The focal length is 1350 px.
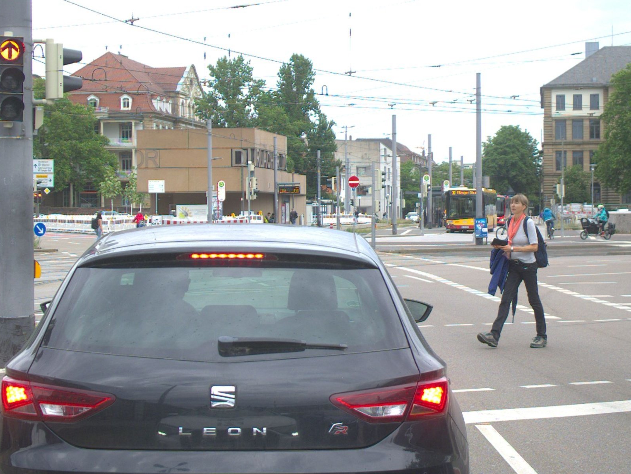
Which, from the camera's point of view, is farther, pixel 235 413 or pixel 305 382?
pixel 305 382

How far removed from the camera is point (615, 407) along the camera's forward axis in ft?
35.8

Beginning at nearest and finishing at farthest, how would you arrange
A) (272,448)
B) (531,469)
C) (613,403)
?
(272,448) → (531,469) → (613,403)

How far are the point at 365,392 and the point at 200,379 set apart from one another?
1.77ft

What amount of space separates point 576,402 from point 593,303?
12935mm

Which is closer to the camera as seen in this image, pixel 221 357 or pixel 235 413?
pixel 235 413

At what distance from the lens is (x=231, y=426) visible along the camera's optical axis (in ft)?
14.1

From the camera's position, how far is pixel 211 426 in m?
4.32

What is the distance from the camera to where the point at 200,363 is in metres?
4.41

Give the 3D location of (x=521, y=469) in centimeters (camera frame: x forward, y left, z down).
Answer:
(808, -123, 137)

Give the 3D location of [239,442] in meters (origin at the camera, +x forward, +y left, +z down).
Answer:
(4.28, 0.24, 0.65)

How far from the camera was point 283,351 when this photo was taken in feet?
14.4

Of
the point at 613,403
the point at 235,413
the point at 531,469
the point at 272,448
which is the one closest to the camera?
the point at 235,413

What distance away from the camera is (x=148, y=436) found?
4.28 meters

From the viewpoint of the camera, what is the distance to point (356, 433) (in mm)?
4342

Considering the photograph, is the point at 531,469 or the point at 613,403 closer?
the point at 531,469

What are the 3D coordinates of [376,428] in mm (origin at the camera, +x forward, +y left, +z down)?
(4362, -195, 611)

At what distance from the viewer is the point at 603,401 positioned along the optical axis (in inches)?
444

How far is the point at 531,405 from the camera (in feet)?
35.9

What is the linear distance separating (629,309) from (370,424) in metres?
19.0

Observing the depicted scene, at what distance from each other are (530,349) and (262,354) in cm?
1172

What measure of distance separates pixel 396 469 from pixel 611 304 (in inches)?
789

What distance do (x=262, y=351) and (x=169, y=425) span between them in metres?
0.38
